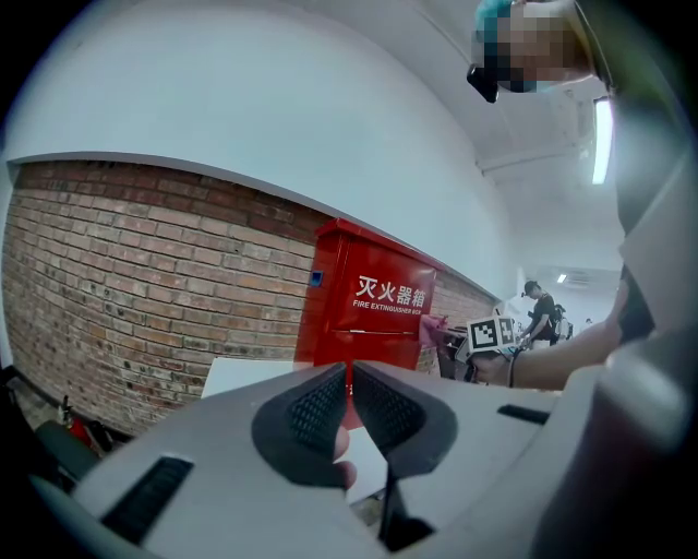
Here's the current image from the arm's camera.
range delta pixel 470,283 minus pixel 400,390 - 141.8 centimeters
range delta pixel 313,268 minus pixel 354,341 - 8.7 centimeters
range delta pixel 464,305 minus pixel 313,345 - 130.8 centimeters
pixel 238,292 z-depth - 58.2 centimeters
